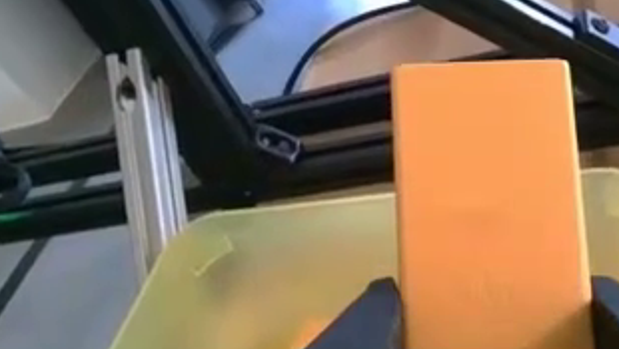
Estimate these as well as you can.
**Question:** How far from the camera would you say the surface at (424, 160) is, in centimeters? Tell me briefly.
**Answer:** The surface at (424, 160) lies at roughly 10.2 centimeters from the camera.

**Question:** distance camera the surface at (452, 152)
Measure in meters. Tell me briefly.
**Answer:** From where the picture was taken, the surface at (452, 152) is about 0.102 meters away.

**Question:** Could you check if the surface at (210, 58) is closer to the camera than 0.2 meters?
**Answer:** No

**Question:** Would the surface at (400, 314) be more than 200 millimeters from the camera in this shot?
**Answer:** No

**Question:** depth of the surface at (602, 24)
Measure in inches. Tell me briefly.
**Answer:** The surface at (602, 24) has a depth from the camera of 10.4 inches.

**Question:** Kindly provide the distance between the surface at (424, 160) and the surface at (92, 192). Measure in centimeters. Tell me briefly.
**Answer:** Taking depth into account, the surface at (424, 160) and the surface at (92, 192) are 37.9 centimeters apart.

